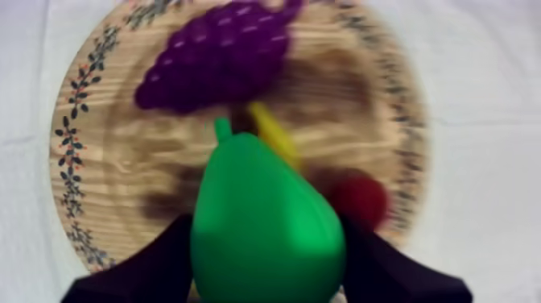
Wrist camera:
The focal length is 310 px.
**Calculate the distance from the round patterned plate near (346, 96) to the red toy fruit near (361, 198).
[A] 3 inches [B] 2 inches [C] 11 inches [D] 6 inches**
[A] 3 inches

